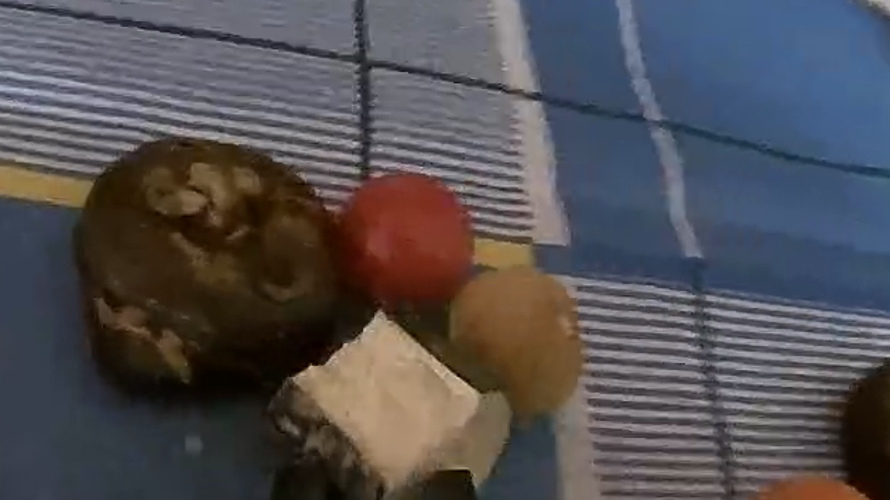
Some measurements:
### Is the red fruit @ (404, 239) slimmer than 1.4 centimeters?
no

### Toward the tan fruit @ (519, 338), does the red fruit @ (404, 239) need to move up or down in the image?
down

### Which way along the image's horizontal axis does the red fruit @ (404, 239) need to go to meet the dark lumpy root @ (205, 277)? Reply with left or right.
left

### Left or right: which way does the tan fruit @ (519, 338) travel to reach the dark lumpy root @ (205, 277) in this shot?
left

